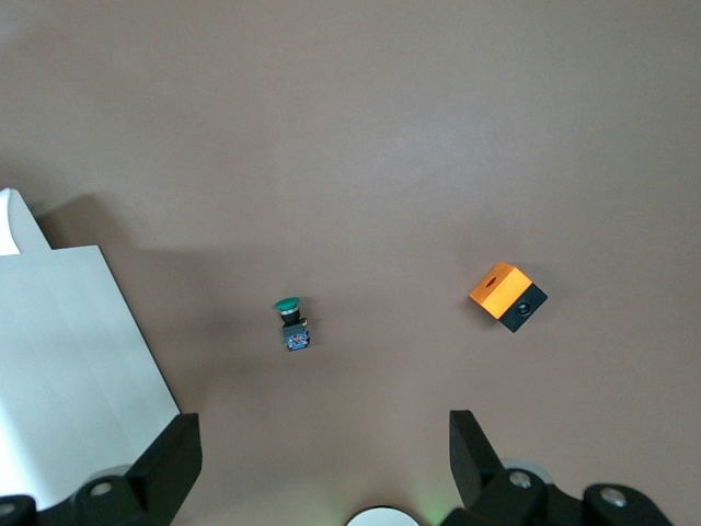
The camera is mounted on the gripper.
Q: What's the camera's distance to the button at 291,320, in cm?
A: 65.5 centimetres
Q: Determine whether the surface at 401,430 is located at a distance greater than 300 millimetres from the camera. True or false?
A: true
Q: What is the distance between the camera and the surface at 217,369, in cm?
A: 69.5 centimetres
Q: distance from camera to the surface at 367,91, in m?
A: 0.633 metres
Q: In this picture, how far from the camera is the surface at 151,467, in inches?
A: 4.5 inches
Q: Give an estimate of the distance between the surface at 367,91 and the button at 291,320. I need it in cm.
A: 36.5 centimetres
